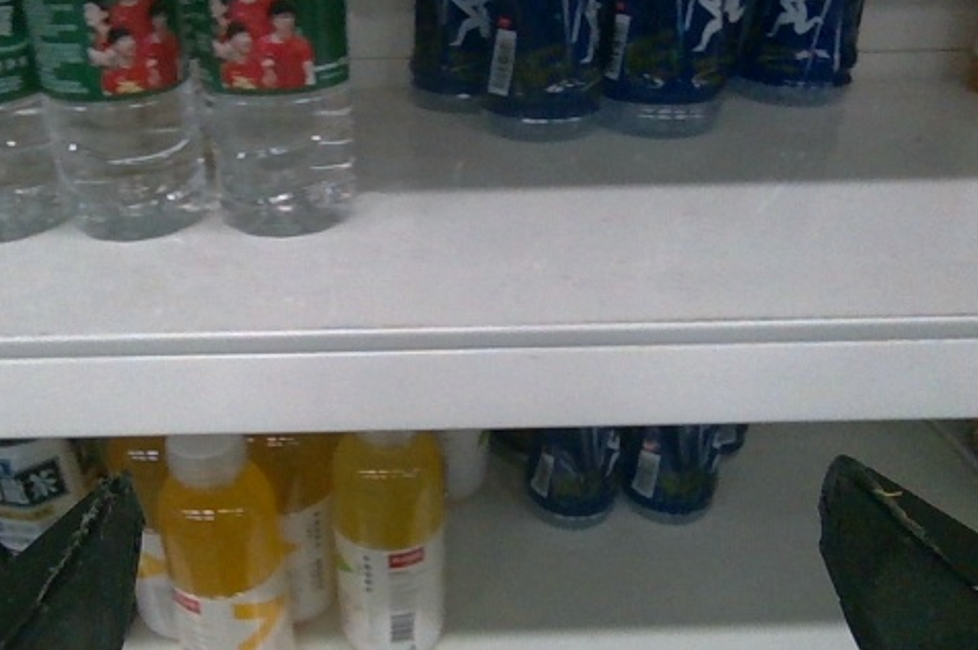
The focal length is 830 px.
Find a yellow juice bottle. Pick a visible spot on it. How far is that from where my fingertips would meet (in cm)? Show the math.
Where the fingertips would meet: pixel (473, 513), depth ~ 10.0 cm
Yellow juice bottle: pixel (215, 502), depth ~ 42.3 cm
Ahead = object depth - fingertip depth = 42.3 - 10.0 = 32.3 cm
Right of the fingertips ~ -10.4 cm
Down from the fingertips ~ 6.8 cm
Straight-line distance = sqrt(ahead**2 + right**2 + down**2) = sqrt(32.3**2 + (-10.4)**2 + 6.8**2) = 34.6 cm
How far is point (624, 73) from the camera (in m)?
0.47
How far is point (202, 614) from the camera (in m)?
0.44
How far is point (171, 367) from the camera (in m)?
0.29
